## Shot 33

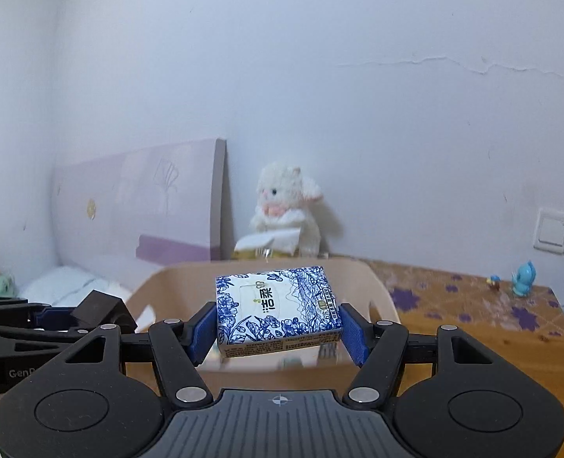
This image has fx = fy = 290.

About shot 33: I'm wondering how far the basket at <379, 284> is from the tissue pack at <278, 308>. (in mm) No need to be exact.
229 mm.
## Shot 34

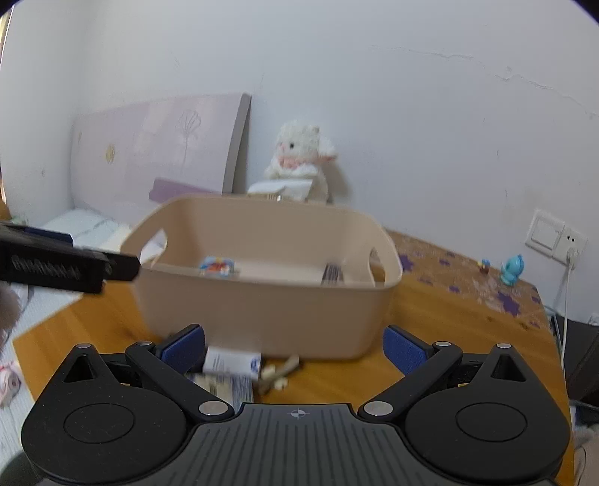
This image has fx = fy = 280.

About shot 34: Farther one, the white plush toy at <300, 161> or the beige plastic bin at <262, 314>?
The white plush toy.
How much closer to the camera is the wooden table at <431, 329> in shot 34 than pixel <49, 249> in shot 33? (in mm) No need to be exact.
1082 mm.
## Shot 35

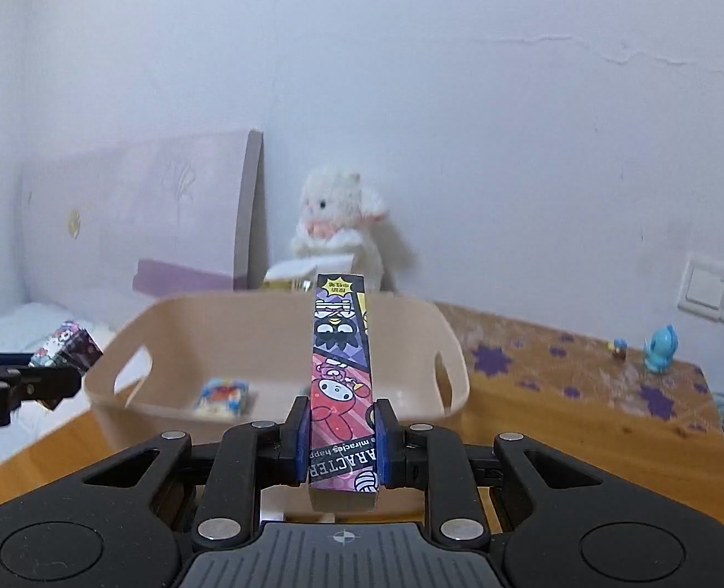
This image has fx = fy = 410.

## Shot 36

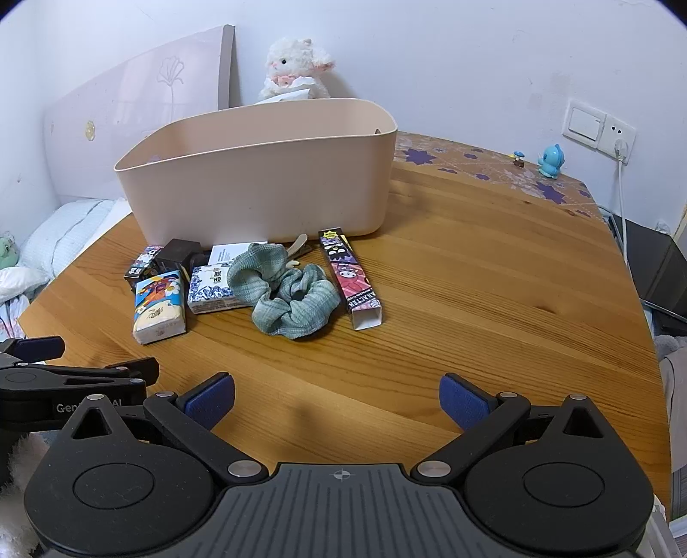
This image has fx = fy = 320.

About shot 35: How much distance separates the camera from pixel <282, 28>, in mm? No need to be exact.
678 mm.
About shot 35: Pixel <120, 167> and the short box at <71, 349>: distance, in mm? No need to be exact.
968 mm.
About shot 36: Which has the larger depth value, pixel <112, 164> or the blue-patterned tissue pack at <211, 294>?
Pixel <112, 164>.
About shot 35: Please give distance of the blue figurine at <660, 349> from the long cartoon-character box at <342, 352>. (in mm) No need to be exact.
571 mm.
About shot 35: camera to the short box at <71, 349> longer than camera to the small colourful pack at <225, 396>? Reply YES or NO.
NO.
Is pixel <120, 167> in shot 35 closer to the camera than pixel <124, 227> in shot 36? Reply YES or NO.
NO.
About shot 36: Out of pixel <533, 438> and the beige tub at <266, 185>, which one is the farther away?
The beige tub at <266, 185>.
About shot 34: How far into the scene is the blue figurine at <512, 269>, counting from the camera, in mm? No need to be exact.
484 mm.
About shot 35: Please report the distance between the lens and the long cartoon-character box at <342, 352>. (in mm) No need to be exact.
148 mm.
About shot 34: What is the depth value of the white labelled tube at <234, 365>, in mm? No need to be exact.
276 mm.
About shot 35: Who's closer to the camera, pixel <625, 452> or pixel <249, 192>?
Pixel <625, 452>.
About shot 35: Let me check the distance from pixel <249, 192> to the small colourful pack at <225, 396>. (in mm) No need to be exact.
495 mm.
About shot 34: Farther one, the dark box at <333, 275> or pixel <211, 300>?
The dark box at <333, 275>.
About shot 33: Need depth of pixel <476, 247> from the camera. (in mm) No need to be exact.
541 mm.
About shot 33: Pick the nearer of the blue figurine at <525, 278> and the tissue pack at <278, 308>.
The tissue pack.
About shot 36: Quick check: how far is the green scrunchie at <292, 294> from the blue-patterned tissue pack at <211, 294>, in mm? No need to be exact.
71 mm.
